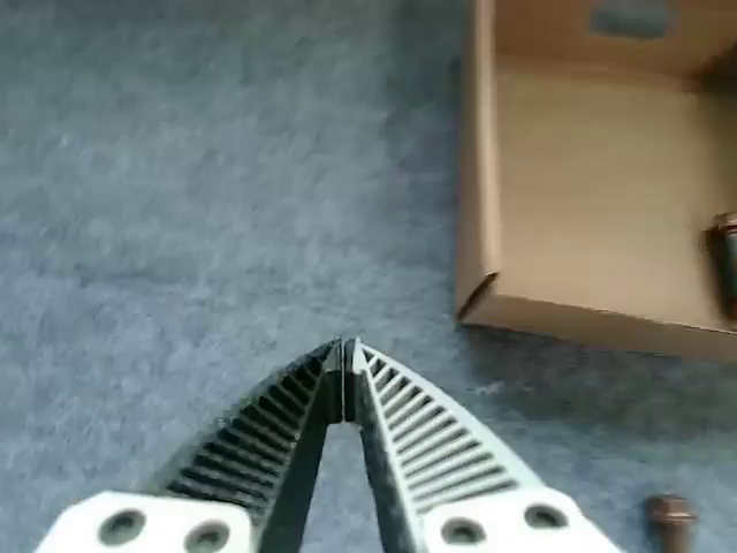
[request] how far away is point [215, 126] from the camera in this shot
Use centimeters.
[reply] 29.0 centimeters
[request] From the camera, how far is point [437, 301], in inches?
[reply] 10.1 inches
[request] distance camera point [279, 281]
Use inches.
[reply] 10.1 inches
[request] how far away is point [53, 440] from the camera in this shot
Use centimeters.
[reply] 22.6 centimeters
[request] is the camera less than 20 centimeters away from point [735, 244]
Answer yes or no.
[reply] No
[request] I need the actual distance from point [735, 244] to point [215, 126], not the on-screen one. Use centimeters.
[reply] 27.5 centimeters
